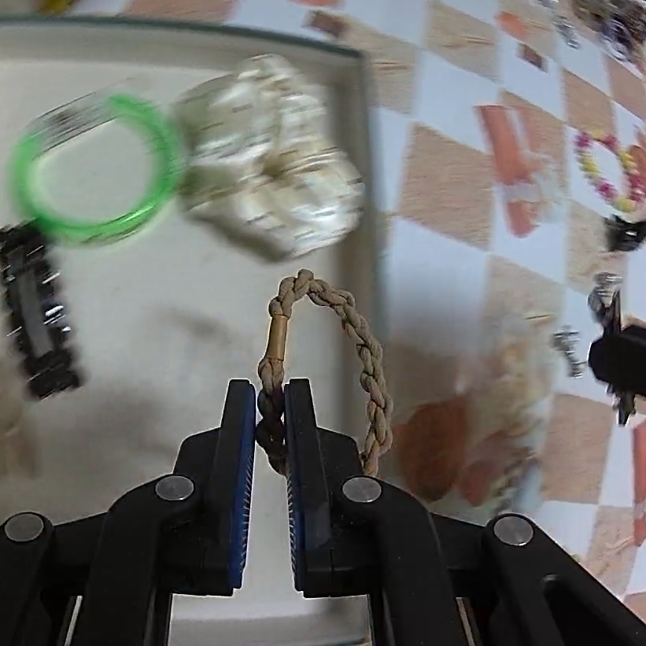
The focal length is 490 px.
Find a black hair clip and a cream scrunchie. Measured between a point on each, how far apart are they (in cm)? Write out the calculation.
Black hair clip: pixel (39, 330), depth ≈ 19.5 cm
Cream scrunchie: pixel (267, 177), depth ≈ 21.6 cm
Offset in the image plane ≈ 12.1 cm
Depth offset = 21.6 - 19.5 = 2.1 cm
Straight-line distance = √(offset in the image plane² + depth offset²) = √(12.1² + 2.1²) = 12.3 cm
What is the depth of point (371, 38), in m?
0.290
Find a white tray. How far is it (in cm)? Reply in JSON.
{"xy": [167, 308], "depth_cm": 21.5}
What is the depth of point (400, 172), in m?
0.265
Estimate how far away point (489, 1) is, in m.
0.332
